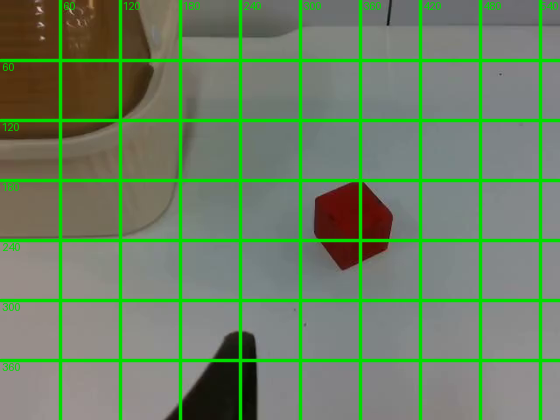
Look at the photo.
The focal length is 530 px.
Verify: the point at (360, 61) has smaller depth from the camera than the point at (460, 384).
nope
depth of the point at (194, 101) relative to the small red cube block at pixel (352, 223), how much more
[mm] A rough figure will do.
200 millimeters
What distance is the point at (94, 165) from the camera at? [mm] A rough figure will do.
446 millimeters
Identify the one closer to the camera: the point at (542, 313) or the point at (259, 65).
the point at (542, 313)
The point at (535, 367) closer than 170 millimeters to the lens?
nope
